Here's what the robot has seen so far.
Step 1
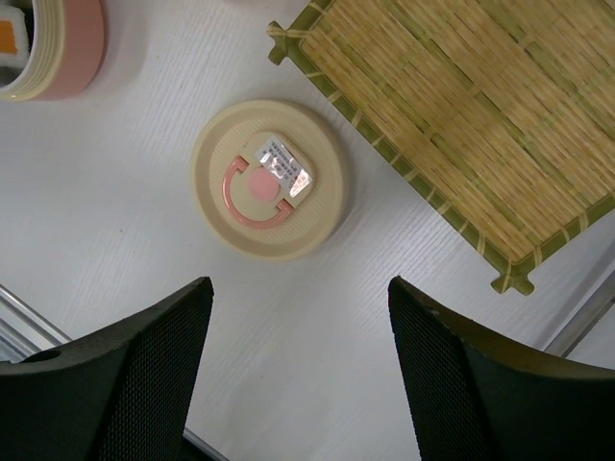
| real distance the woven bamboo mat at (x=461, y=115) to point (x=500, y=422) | 201 mm. |
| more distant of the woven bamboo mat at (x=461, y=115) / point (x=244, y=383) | Point (x=244, y=383). |
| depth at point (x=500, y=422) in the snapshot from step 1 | 66 mm. |
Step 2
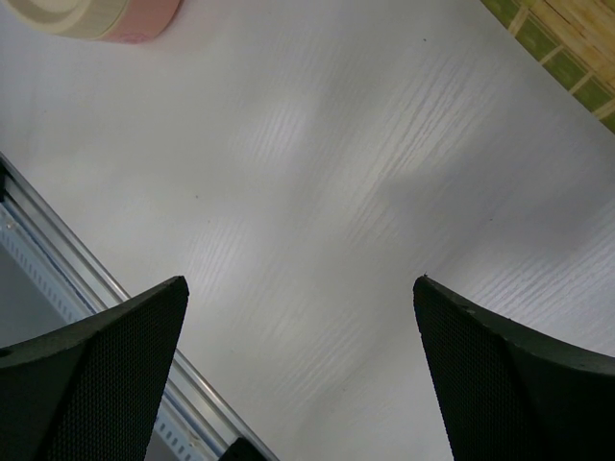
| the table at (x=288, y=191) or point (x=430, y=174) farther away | The table at (x=288, y=191). |
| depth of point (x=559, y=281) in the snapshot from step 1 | 245 mm. |
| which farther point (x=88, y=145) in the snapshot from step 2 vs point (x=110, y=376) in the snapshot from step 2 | Point (x=88, y=145) in the snapshot from step 2. |
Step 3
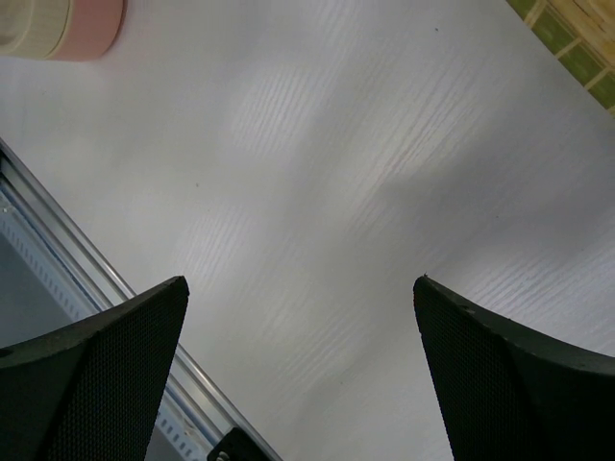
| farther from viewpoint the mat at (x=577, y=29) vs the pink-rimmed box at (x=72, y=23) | The pink-rimmed box. |
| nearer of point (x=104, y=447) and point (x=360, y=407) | Point (x=104, y=447). |
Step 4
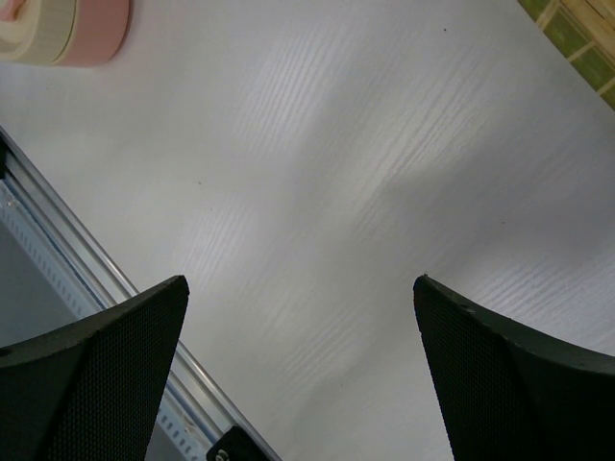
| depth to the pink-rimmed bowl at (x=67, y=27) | 247 mm. |
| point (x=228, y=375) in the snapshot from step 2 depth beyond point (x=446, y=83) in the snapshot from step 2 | 151 mm. |
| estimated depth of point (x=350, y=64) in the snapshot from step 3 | 202 mm. |
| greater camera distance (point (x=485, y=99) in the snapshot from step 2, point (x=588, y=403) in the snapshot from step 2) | Point (x=485, y=99) in the snapshot from step 2. |
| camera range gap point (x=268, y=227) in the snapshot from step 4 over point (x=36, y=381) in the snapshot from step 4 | 193 mm. |
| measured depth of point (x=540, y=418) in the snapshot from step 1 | 55 mm. |
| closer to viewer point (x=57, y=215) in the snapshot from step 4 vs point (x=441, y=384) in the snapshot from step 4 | Point (x=441, y=384) in the snapshot from step 4. |
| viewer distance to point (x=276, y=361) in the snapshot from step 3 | 296 mm. |
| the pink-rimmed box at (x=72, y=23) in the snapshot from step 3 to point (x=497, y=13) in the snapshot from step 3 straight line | 259 mm. |
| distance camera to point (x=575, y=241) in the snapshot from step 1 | 235 mm. |
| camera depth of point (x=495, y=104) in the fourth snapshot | 169 mm. |
